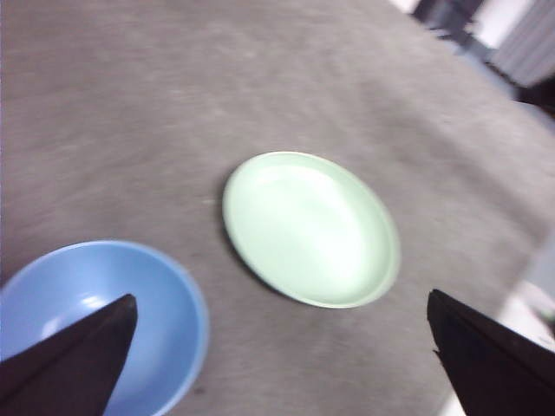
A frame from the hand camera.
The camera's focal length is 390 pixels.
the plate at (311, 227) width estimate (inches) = 8.3
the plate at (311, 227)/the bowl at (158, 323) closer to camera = bowl
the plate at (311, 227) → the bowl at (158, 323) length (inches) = 8.1
